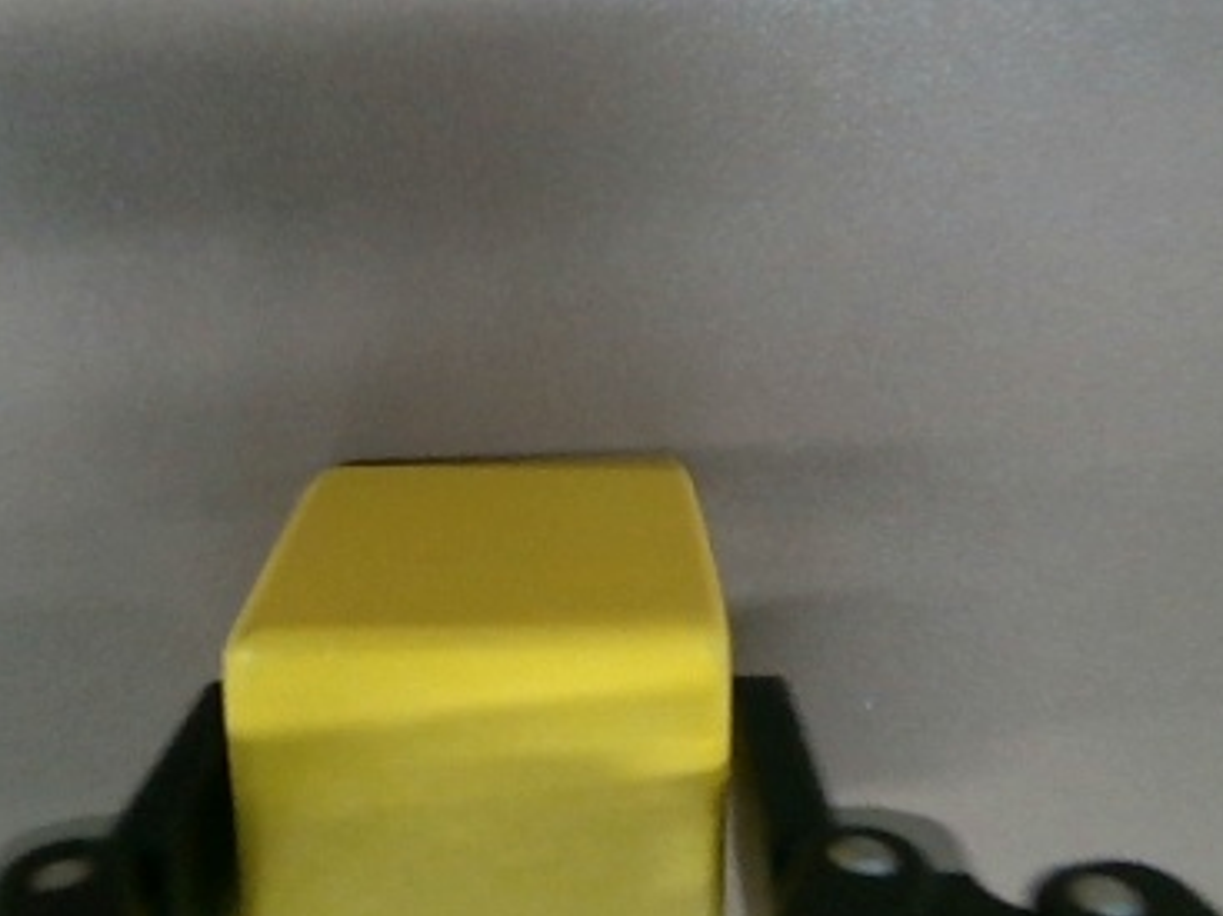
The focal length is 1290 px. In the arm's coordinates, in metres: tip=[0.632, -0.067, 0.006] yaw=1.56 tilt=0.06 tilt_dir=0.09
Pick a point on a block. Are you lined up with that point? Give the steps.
Block: pixel (478, 727)
Going straight down, the gripper lands at: (496, 737)
Error right in the picture ≈ 0.001 m
Error up in the picture ≈ 0.022 m
Picture right, in the arm's axes = (cos(yaw), sin(yaw)) = (cos(1.56), sin(1.56)) = (0.011, 1.000)
Picture up, in the arm's axes = (-sin(yaw), cos(yaw)) = (-1.000, 0.011)
Move = error right * picture right + error up * picture up = 0.001 * (0.011, 1.000) + 0.022 * (-1.000, 0.011) = (-0.022, 0.001) m
New position = tip + move = (0.632, -0.067) + (-0.022, 0.001) = (0.610, -0.066) m
Length of the move = sqrt((-0.022)^2 + 0.001^2) = 0.022 m
Lined up (within 0.02 m)? 0.022 >= 0.02, so no
